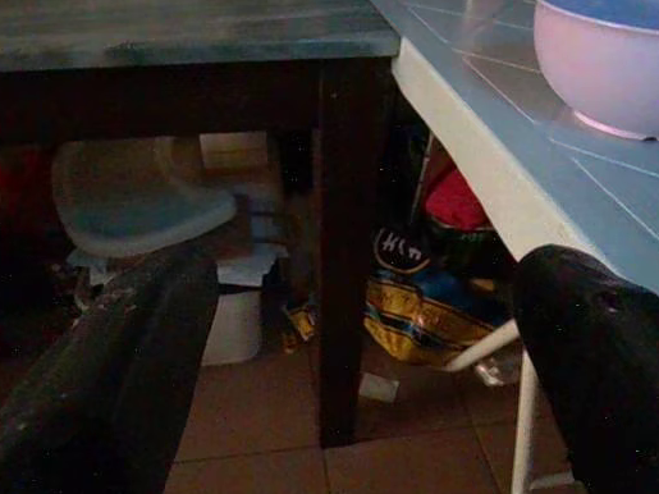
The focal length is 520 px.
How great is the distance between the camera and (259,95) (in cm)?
44.7

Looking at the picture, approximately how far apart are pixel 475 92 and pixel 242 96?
0.676 ft

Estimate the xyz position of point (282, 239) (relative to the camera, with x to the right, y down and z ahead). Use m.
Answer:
(-0.080, -0.012, 0.878)

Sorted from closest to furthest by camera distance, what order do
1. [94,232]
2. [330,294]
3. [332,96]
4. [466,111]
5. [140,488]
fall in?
[140,488] → [466,111] → [332,96] → [330,294] → [94,232]

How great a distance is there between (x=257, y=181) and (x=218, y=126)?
0.476 metres

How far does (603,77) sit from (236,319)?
0.722 meters

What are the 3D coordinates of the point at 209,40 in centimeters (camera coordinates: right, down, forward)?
(-9.4, -16.1, 40.4)

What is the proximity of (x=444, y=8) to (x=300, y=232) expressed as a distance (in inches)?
18.43

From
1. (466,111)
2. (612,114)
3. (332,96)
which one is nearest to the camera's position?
(612,114)

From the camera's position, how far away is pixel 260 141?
93.0cm

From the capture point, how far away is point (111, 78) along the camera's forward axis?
1.351 feet

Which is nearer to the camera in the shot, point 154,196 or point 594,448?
point 594,448

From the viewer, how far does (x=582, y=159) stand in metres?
0.259

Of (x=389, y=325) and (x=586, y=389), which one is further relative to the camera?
(x=389, y=325)

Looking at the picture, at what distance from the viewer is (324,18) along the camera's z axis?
1.515ft

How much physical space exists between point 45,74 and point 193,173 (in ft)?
1.759

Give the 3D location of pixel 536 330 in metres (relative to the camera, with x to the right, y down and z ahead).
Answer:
(0.037, 0.015, 0.091)

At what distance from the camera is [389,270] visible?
2.901 feet

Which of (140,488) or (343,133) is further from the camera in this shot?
(343,133)

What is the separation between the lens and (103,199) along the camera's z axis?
2.888 ft

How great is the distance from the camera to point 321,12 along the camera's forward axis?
18.79 inches

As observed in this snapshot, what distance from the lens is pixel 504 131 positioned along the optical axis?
28.4 centimetres

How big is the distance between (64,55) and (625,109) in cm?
37.7
